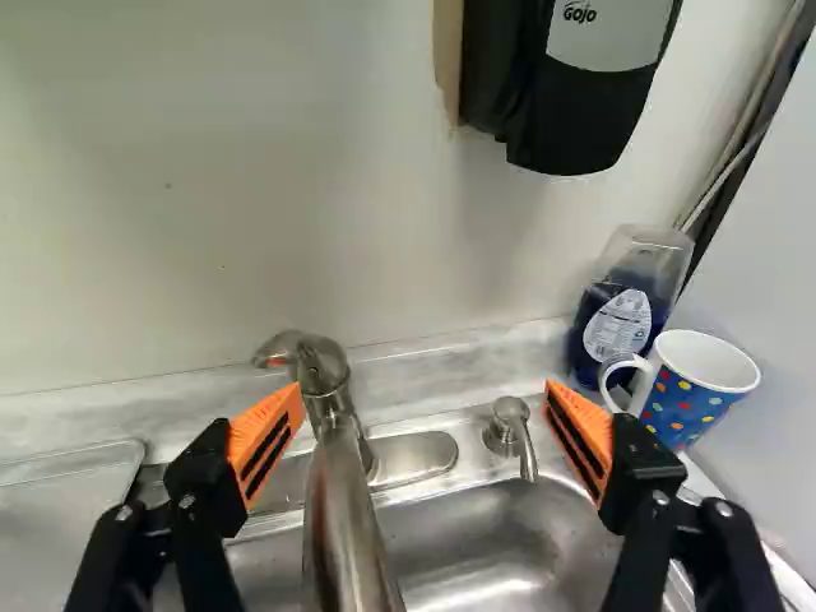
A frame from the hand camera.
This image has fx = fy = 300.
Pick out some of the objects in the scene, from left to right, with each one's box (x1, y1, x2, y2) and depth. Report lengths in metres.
- stainless steel sink: [156, 398, 620, 612], 0.386 m
- metal faucet: [252, 330, 405, 612], 0.125 m
- black wall soap dispenser: [460, 0, 682, 176], 0.180 m
- metal faucet: [483, 397, 538, 483], 0.364 m
- blue dish soap bottle: [567, 224, 694, 390], 0.315 m
- blue polka dot mug: [599, 329, 761, 450], 0.279 m

